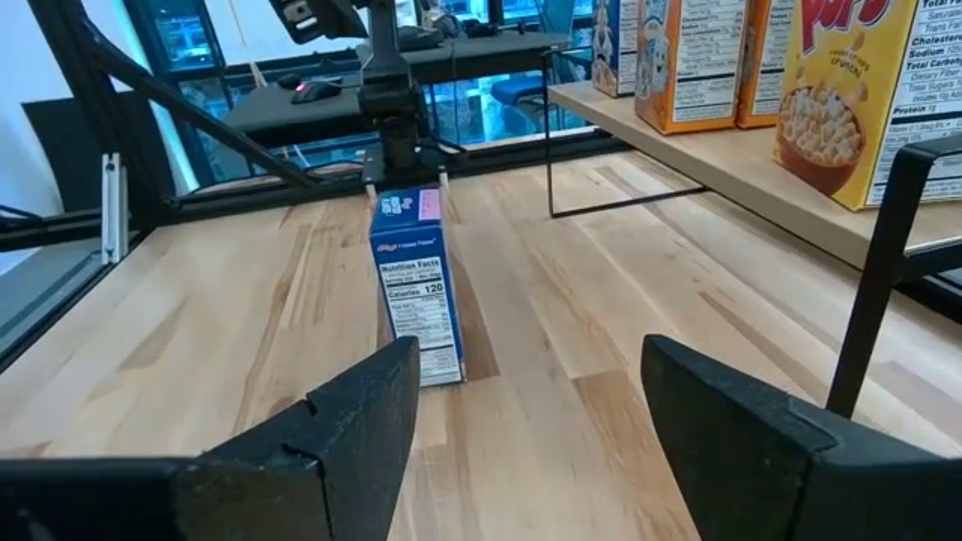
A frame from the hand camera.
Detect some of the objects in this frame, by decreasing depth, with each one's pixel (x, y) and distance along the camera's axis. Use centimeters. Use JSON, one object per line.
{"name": "black computer mouse", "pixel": [314, 90], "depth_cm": 114.5}
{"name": "black desk", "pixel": [268, 116], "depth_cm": 104.1}
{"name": "blue cereal box", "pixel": [615, 21], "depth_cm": 38.9}
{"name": "blue cereal box", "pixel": [406, 230], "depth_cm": 28.2}
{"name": "yellow cereal box", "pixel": [689, 51], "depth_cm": 27.0}
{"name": "yellow cereal box", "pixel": [767, 38], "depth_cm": 26.1}
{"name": "yellow cereal box", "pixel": [866, 80], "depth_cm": 16.6}

